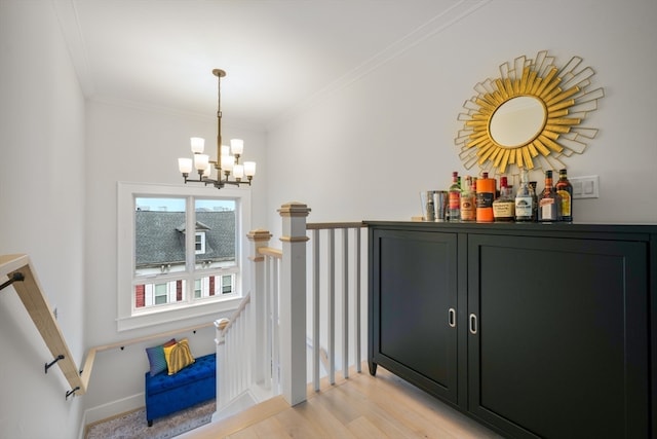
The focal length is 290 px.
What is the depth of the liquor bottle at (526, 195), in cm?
140.9
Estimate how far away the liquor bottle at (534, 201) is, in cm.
143.6
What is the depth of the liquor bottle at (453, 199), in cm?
172.2
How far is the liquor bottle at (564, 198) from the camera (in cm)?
136.9
